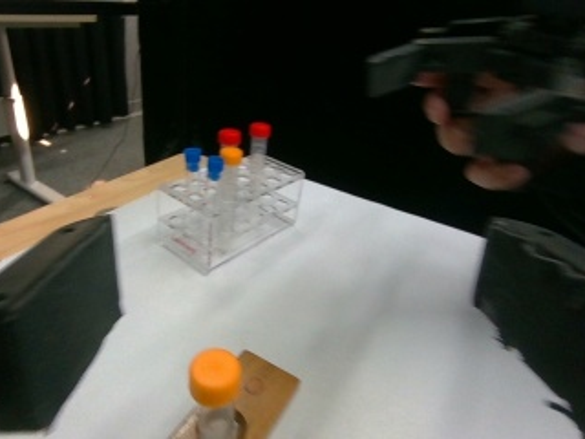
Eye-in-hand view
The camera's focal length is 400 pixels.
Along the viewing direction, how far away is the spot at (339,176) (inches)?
Close to 43.6 in.
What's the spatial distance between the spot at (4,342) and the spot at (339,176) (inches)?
roughly 42.2 in
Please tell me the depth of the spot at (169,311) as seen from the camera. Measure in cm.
34.8 cm from the camera.
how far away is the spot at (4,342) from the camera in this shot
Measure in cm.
That's 5.9 cm.
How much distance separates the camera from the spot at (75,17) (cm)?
Roughly 108.6 cm.
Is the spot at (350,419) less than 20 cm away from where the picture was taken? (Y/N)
N
